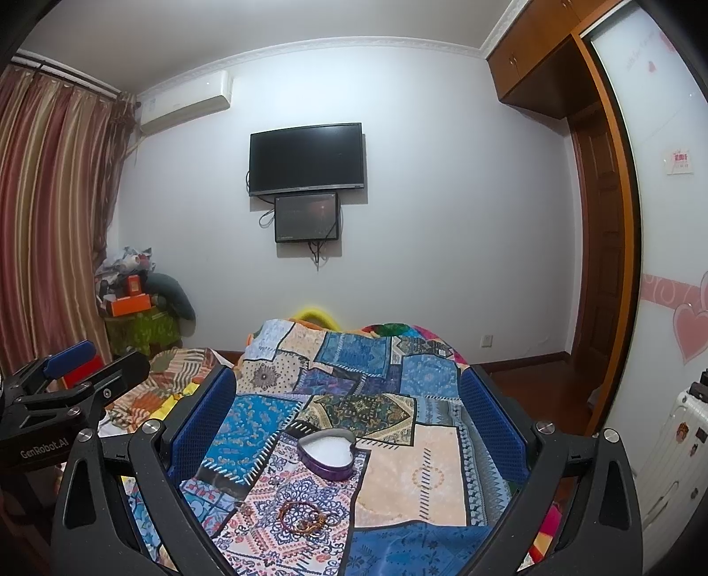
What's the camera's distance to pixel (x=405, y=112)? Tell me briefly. Pixel (x=405, y=112) has a depth from the camera of 1.51 meters.
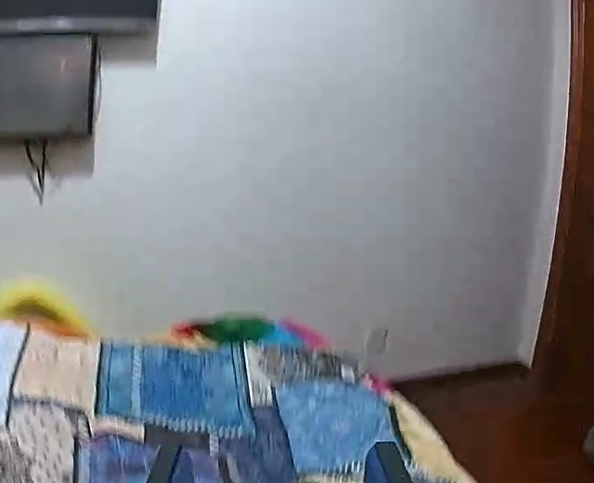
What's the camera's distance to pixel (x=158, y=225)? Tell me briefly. Pixel (x=158, y=225) has a depth from the camera of 1.58 meters.
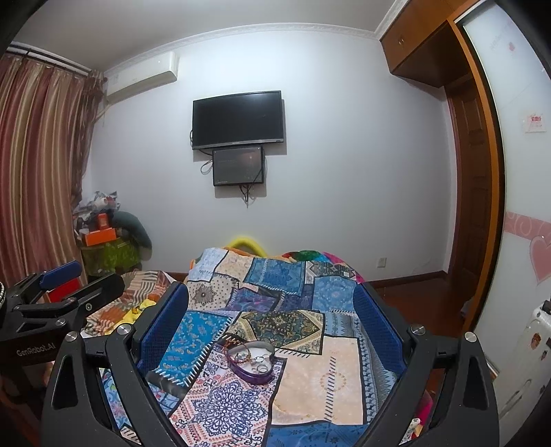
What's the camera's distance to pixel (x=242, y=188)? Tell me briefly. Pixel (x=242, y=188) has a depth from the camera of 1.67 meters.
